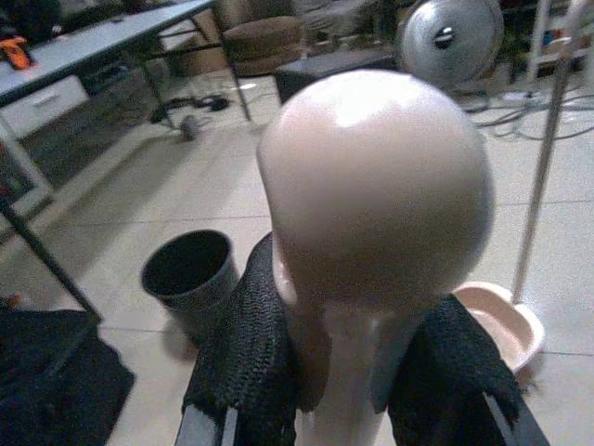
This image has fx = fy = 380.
**Question:** Depth-wise, which is further back, the surface at (242, 304) or the surface at (190, 310)?
**Answer:** the surface at (190, 310)

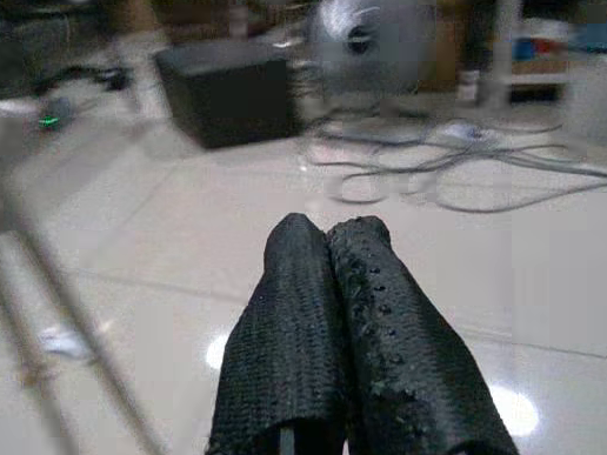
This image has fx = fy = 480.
**Question:** Depth-wise, which is further back, the surface at (505, 22) or the surface at (315, 292)?
**Answer:** the surface at (505, 22)

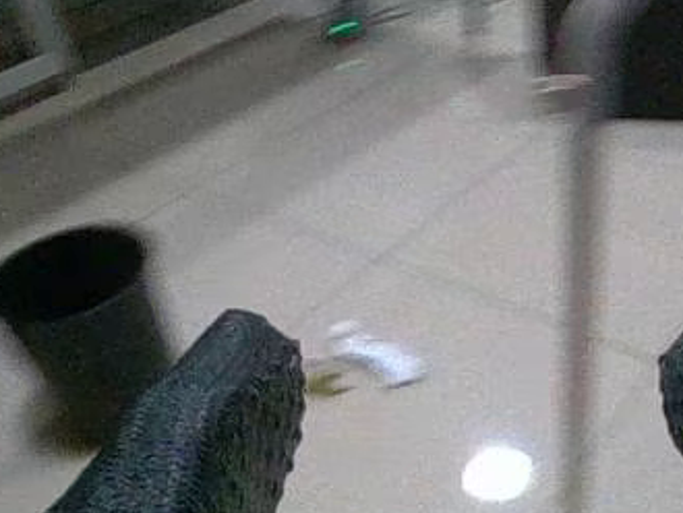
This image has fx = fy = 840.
**Question:** Depth-wise, which is further back, the surface at (574, 369) or the surface at (154, 489)?
**Answer:** the surface at (574, 369)

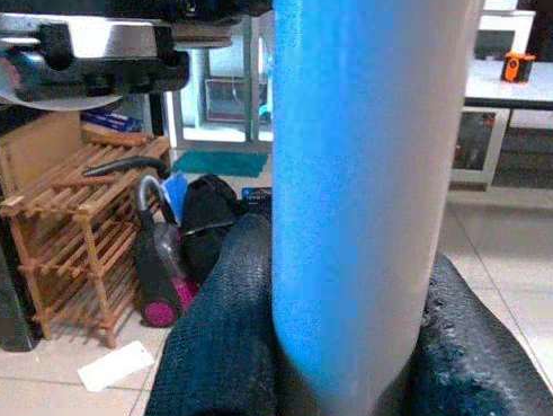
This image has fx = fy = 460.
**Question:** Depth-wise, which is further back, the surface at (385, 282) or the surface at (0, 166)?
**Answer:** the surface at (0, 166)

